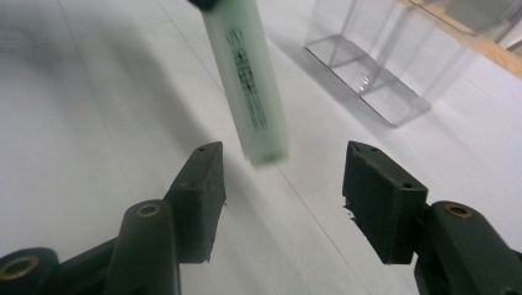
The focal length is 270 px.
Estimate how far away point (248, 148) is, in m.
0.129
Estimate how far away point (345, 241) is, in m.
0.162
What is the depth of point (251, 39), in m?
0.113
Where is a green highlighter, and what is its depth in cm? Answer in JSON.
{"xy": [230, 15], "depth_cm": 10.9}
